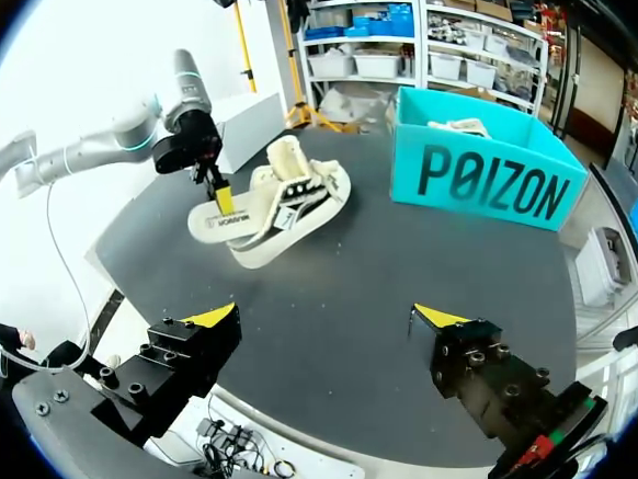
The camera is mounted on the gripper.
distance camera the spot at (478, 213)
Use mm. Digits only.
357
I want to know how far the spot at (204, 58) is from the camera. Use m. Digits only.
1.266
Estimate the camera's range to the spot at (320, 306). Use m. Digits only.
0.305
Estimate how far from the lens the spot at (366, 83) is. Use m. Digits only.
1.989
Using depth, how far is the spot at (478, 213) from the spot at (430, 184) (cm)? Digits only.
11.6
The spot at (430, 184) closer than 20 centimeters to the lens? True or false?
False
